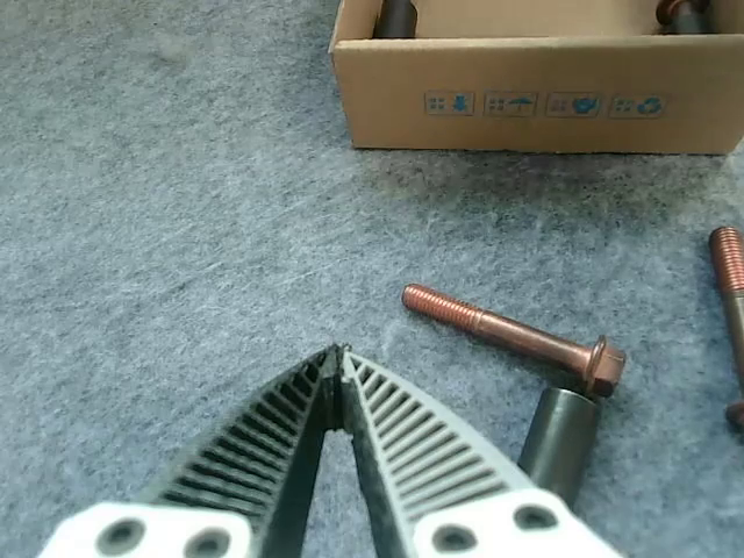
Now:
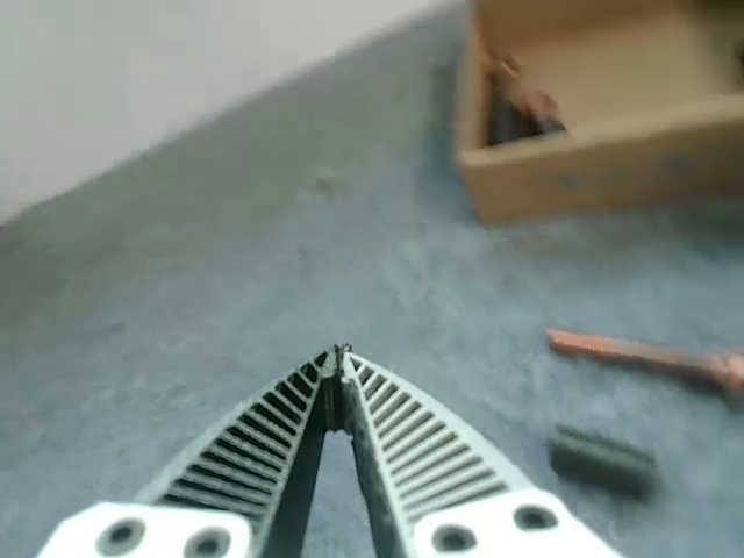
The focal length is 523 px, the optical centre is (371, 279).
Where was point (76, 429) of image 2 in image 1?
out of view
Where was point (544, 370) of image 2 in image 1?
[395, 333]
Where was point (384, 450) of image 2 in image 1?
on the gripper
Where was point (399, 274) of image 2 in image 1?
[241, 192]
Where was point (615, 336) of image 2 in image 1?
[479, 303]
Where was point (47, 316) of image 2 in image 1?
out of view
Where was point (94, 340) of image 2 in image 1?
out of view
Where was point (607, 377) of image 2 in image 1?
[462, 349]
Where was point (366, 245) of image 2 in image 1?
[205, 149]
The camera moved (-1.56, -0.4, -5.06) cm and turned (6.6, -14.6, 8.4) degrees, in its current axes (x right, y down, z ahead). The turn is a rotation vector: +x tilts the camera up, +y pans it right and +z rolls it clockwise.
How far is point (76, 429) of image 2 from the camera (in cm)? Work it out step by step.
Same point in image 1: out of view, so can't triangulate
Depth by eye ≈ 34.7 cm
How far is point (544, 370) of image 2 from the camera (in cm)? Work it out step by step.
Same point in image 1: (395, 333)
Lens distortion: small
Corrected for the turn = (395, 333) rotated by (-6.6, 14.6, -8.4) degrees = (548, 385)
Shift in y = 385 - 370 = 15 px
Pixels from centre = 385 - 279 = 106 px
Depth = (focal length * move down - pixels from centre * move ahead) / shift = (523 * (-0.4) - 106 * (-5.06)) / 15 = (-209.2 - (-536.36)) / 15 = 327.16 / 15 = 21.8 cm
